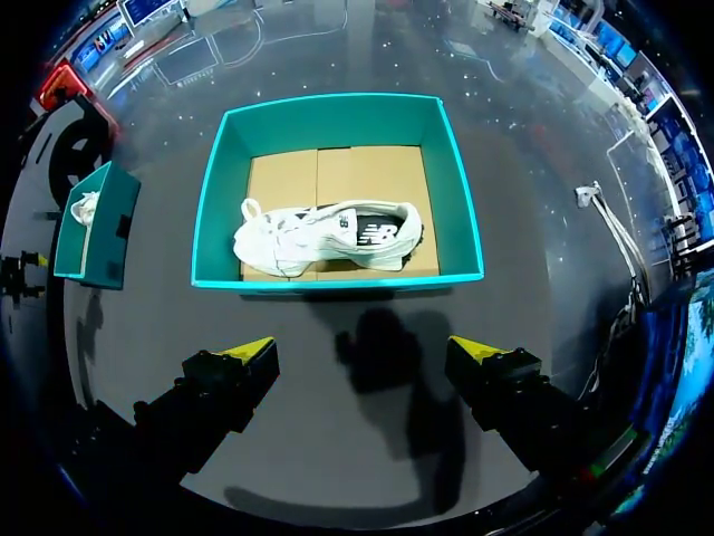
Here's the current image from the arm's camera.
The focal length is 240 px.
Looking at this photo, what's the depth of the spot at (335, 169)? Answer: 43.0cm
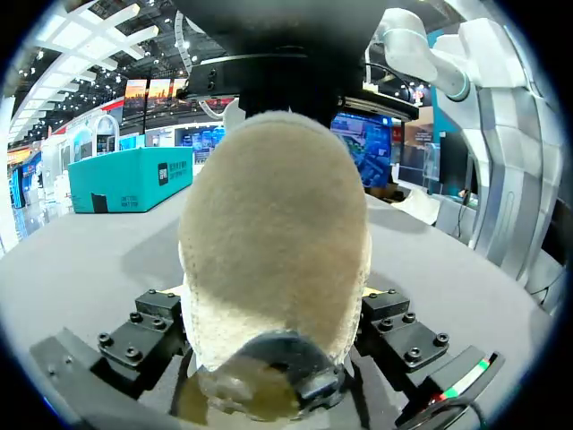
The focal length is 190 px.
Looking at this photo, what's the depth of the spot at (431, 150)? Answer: 170.6cm
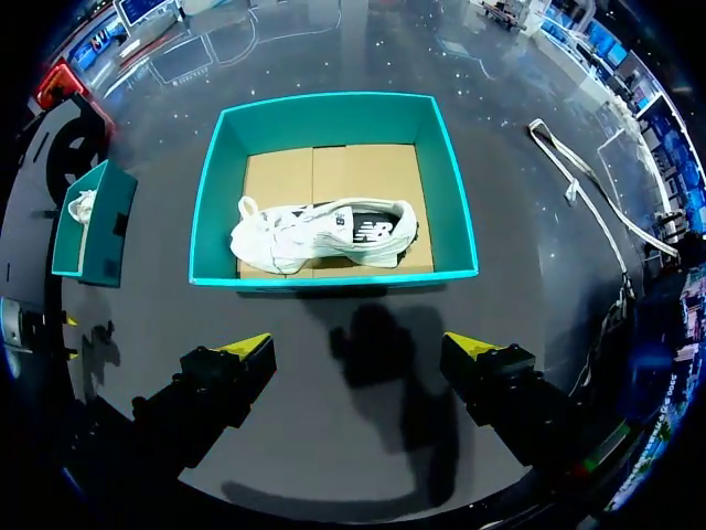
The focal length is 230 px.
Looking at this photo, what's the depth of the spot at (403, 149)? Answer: 44.6cm
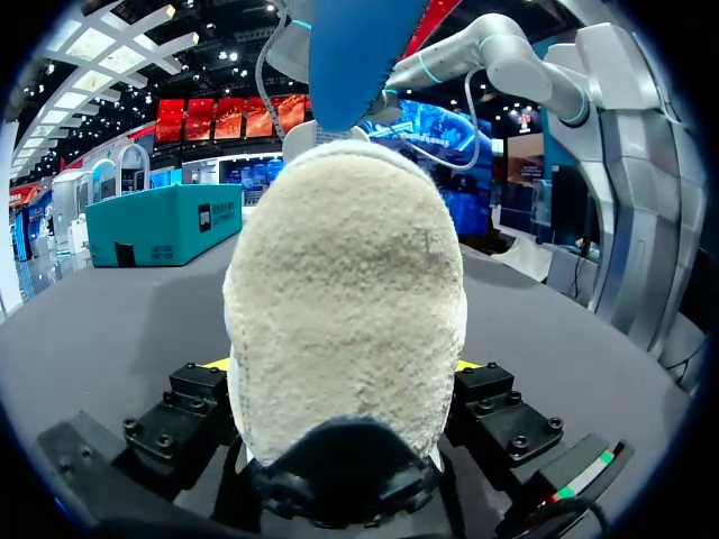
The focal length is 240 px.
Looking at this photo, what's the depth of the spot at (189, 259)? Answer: 35.7cm
